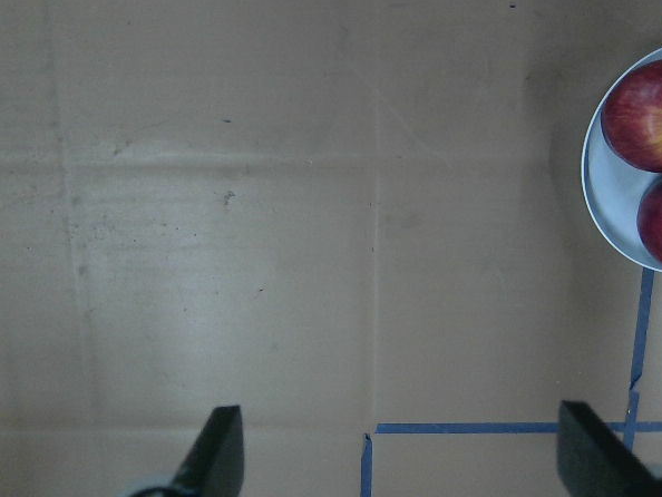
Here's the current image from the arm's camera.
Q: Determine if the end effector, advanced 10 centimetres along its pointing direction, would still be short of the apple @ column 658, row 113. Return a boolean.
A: true
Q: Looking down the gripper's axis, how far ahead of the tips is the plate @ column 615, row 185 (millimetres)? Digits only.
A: 262
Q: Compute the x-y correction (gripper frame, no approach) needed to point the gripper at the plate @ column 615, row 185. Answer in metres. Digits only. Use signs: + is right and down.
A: [+0.191, -0.068]
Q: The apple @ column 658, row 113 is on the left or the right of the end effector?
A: right
